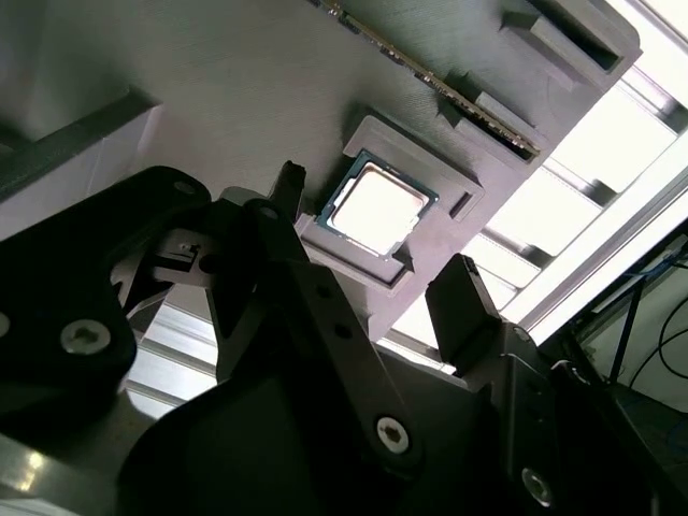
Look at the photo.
1. How much farther away does the surface at column 459, row 57 sit than the surface at column 387, row 406? In mm, please. Answer in JSON.
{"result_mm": 86}
2. depth from camera for the surface at column 472, row 218
In mm, please. Answer in JSON.
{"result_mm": 189}
3. If I'm looking through this camera, how far away is the surface at column 124, row 332? In mm, please. Answer in JSON.
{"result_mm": 65}
4. Report the point-to-point distance between the surface at column 26, row 208 and the surface at column 472, row 218. In mm, please. Answer in JSON.
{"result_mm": 161}
5. Is the surface at column 26, row 208 nearer to the camera than the surface at column 587, row 243, or the other way round? Answer in JSON.
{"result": "surface at column 26, row 208"}
